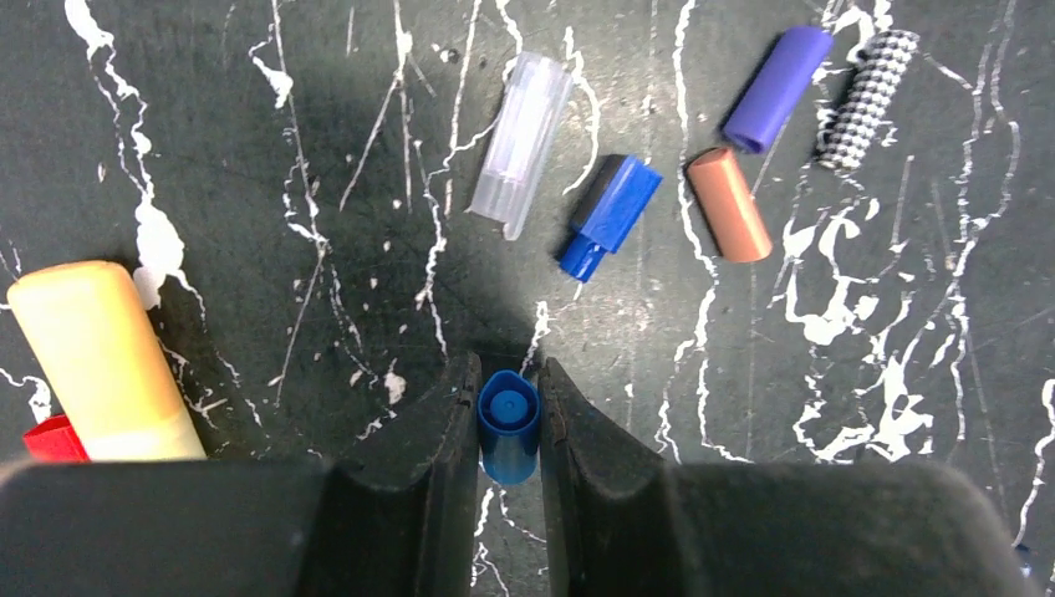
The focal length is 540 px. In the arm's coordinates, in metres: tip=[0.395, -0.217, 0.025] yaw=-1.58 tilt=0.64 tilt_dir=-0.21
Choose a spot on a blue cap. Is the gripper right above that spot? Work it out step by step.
Blue cap: at (509, 429)
Going straight down, the gripper lands at: (509, 367)
Error right in the picture ≈ -0.005 m
Error up in the picture ≈ -0.002 m
Picture right, in the arm's axes = (cos(yaw), sin(yaw)) = (cos(-1.58), sin(-1.58)) = (-0.009, -1.000)
Picture up, in the arm's axes = (-sin(yaw), cos(yaw)) = (1.000, -0.009)
Move = error right × picture right + error up × picture up = -0.005 × (-0.009, -1.000) + (-0.002) × (1.000, -0.009) = (-0.002, 0.005) m
Target = tip + move = (0.395, -0.217) + (-0.002, 0.005) = (0.393, -0.212) m
Length of the move = √((-0.002)² + 0.005²) = 0.005 m
Lined up (within 0.02 m)? 0.005 < 0.02, so yes
